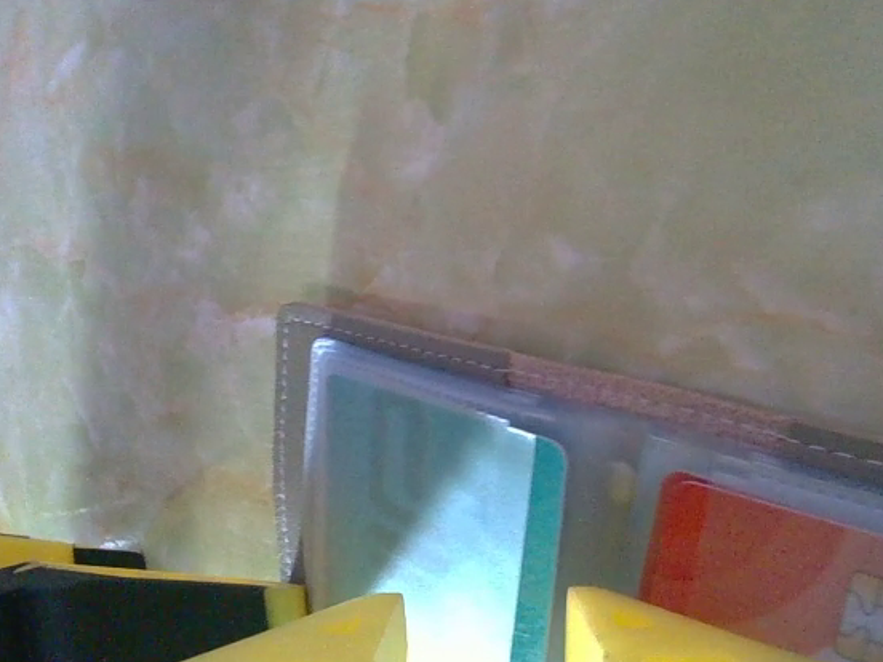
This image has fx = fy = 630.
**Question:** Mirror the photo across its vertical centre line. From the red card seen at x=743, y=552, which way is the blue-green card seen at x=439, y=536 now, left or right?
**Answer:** right

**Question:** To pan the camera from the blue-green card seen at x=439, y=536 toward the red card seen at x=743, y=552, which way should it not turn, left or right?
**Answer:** left

